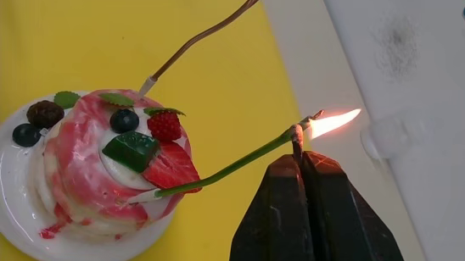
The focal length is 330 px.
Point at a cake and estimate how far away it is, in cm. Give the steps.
Position in the image: (104, 147)
Endpoints: (88, 93), (127, 233)
Size in the image = √((127 − 88)² + (233 − 93)²) = 145 px
Actual size ≈ 8.4 cm
Distance from the camera = focal length × actual size / size in the image = 330 × 8.4 / 145 = 19.1 cm
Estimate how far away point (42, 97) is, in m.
0.222
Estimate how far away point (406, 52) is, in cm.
64.3
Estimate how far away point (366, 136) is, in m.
0.607
